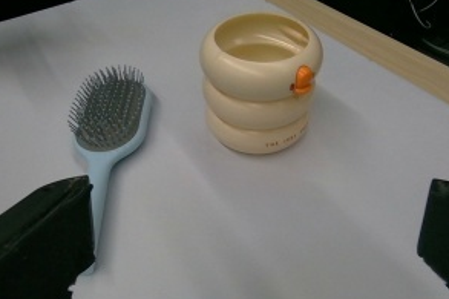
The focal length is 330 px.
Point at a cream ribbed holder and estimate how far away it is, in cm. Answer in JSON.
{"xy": [261, 52], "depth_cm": 32.5}
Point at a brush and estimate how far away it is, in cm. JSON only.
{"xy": [111, 108], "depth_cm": 33.4}
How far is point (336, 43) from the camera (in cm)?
43.5
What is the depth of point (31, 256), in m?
0.065
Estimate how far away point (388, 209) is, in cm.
27.5
